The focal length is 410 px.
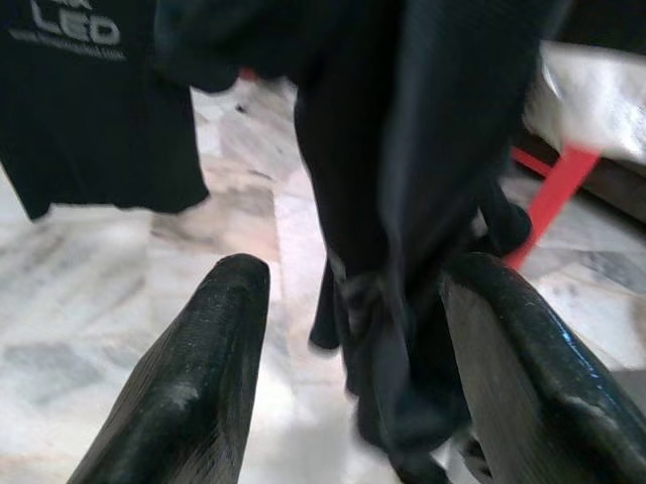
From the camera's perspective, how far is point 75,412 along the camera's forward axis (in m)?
0.74

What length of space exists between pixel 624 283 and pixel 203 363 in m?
1.34

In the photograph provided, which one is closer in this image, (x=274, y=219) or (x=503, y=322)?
(x=503, y=322)

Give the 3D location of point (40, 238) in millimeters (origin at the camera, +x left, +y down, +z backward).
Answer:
(663, -11, -929)

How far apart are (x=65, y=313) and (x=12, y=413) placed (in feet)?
0.65

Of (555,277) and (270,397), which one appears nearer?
(270,397)

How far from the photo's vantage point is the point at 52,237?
93.4 centimetres

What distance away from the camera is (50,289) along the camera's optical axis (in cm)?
86.6

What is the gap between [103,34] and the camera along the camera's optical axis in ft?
1.62

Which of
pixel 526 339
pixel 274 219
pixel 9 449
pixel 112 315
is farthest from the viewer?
pixel 274 219

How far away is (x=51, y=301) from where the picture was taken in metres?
0.85

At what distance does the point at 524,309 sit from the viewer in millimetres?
70

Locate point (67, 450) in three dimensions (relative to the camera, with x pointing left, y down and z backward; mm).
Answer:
(457, 361, -706)

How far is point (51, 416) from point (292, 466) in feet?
1.46

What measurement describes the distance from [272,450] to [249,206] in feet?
1.91

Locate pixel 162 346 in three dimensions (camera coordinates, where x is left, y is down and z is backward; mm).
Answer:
(25, 16, -61)

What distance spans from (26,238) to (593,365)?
44.64 inches

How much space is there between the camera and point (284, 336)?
878 mm

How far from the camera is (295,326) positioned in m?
0.90

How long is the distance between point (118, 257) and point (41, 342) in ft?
0.73

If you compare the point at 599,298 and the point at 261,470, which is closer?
the point at 261,470

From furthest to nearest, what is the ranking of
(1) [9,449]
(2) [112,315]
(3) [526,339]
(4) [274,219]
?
(4) [274,219] > (2) [112,315] > (1) [9,449] > (3) [526,339]

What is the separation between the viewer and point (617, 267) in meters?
1.14
